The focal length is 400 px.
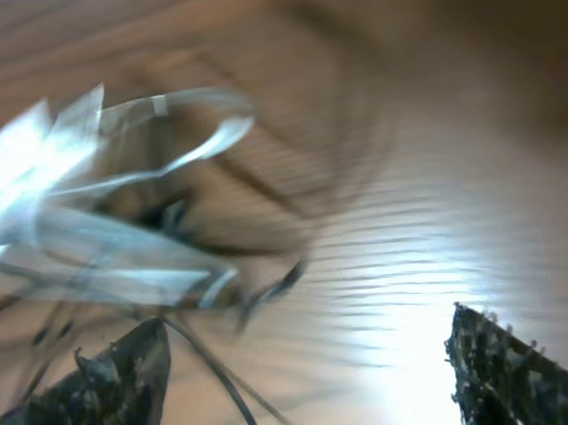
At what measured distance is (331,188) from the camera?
175 millimetres

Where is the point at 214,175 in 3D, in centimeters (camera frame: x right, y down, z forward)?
(-3.5, -1.9, 20.2)

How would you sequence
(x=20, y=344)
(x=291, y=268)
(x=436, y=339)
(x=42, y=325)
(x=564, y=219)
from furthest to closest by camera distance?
(x=20, y=344), (x=42, y=325), (x=291, y=268), (x=436, y=339), (x=564, y=219)

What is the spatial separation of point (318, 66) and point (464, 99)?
0.059 m

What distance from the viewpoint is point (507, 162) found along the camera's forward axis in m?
0.141

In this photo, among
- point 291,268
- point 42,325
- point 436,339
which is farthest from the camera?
point 42,325

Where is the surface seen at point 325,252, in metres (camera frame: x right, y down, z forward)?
(0.020, 0.019, 0.185)

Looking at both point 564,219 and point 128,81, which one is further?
point 128,81

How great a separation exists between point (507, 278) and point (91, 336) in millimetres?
276

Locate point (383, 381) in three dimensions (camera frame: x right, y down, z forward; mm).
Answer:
(48, 82, 191)

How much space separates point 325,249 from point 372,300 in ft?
0.104

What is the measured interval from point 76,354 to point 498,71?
1.087 feet

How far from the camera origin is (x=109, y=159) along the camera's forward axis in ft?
0.765

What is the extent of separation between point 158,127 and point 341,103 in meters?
0.101

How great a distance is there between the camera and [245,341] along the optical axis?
22.5 cm

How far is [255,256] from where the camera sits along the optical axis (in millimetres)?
204

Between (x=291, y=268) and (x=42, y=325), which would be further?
(x=42, y=325)

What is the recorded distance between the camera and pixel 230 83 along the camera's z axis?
183mm

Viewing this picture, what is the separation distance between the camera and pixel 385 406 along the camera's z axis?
0.194 metres

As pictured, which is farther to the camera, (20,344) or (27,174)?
(20,344)

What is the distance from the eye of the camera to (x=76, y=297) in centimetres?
28.7

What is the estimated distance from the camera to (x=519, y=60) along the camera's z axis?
0.130 metres

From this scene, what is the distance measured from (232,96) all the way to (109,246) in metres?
0.134
